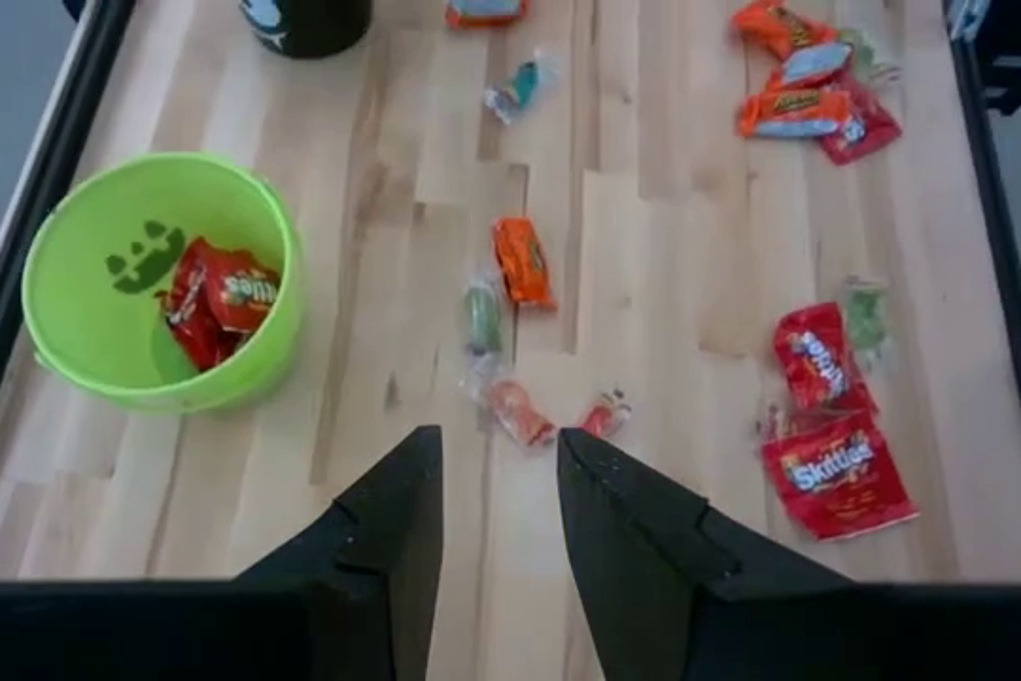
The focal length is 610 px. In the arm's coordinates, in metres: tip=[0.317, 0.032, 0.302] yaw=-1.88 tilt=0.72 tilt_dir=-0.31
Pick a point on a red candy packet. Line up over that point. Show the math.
Red candy packet: at (830, 466)
Going straight down, the gripper lands at: (463, 548)
Offset right in the picture ≈ 0.245 m
Offset up in the picture ≈ 0.051 m
Picture right, in the arm's axes = (cos(yaw), sin(yaw)) = (cos(-1.88), sin(-1.88)) = (-0.304, -0.953)
Picture up, in the arm's axes = (-sin(yaw), cos(yaw)) = (0.953, -0.304)
Move = offset right * picture right + offset up * picture up = 0.245 * (-0.304, -0.953) + 0.051 * (0.953, -0.304) = (-0.026, -0.249) m
Target = tip + move = (0.317, 0.032) + (-0.026, -0.249) = (0.291, -0.217) m
Distance to move = sqrt((-0.026)^2 + (-0.249)^2) = 0.250 m
Lined up already (within 0.02 m)? 0.250 >= 0.02, so no
